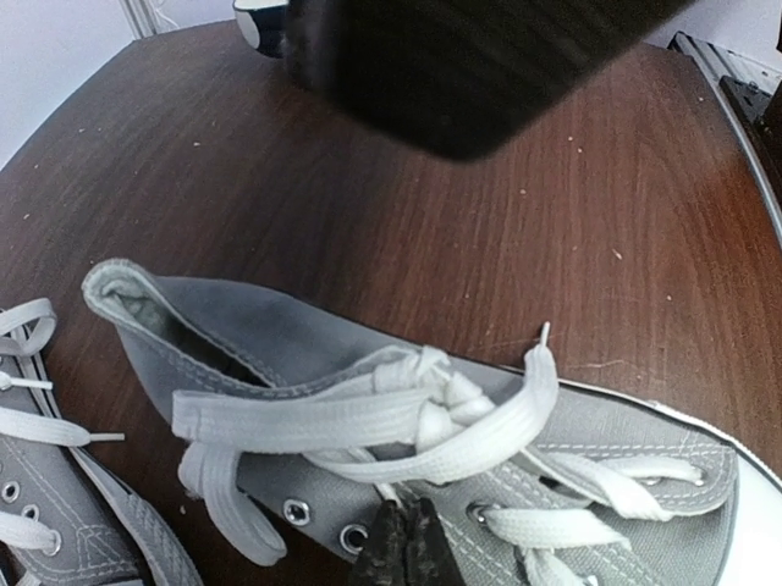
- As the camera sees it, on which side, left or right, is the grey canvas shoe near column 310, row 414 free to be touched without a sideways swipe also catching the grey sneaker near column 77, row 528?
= right
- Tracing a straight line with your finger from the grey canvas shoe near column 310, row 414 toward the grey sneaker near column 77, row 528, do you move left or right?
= left
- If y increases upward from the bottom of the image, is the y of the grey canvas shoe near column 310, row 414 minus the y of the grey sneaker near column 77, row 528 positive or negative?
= positive
